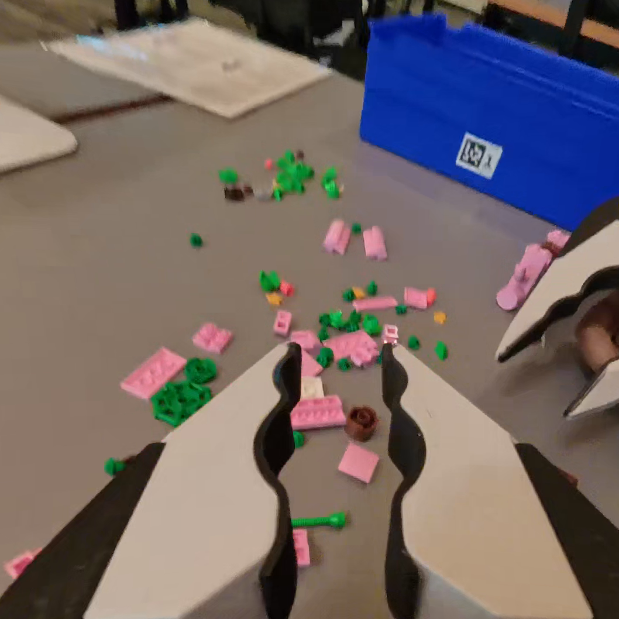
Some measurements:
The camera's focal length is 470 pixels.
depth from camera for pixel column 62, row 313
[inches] 10.7in
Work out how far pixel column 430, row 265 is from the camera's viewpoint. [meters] 0.384m
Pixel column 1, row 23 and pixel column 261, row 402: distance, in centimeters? 354.3cm
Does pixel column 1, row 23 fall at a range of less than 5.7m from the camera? yes
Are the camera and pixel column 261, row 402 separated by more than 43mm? yes
